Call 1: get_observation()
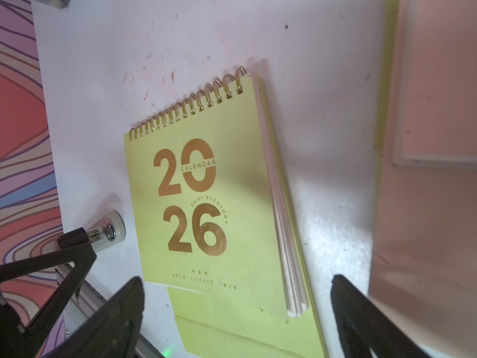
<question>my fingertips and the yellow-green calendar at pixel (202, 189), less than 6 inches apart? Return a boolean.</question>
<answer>True</answer>
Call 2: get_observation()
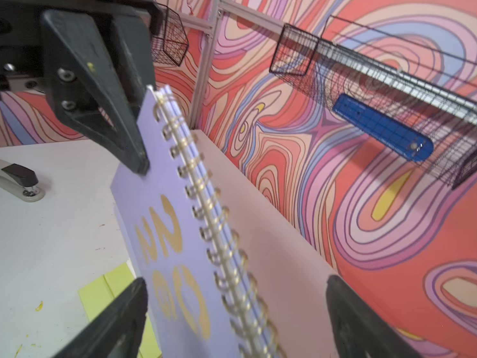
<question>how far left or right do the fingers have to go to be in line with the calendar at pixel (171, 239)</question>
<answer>The side-to-side move that centers the gripper on the calendar at pixel (171, 239) is 1.6 inches left.</answer>
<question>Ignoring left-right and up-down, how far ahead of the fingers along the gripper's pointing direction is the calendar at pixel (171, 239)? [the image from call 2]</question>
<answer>Moving straight along its axis, the tool tip reaches the level of the calendar at pixel (171, 239) after 1.2 inches.</answer>
